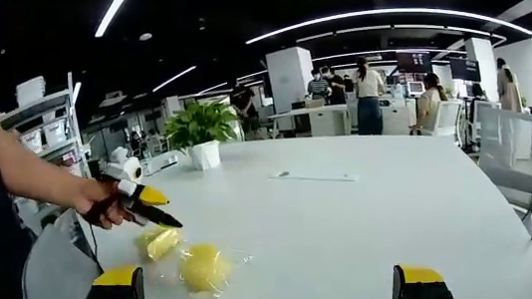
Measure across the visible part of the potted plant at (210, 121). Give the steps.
True size ≈ 29.8 cm
Edge pixels: (185, 152), (226, 104)
Size in pixels = √((226 - 185)² + (152 - 104)²) = 63 px
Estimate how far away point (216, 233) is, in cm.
44.1
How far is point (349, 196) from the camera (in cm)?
48.6
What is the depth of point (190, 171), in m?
1.001
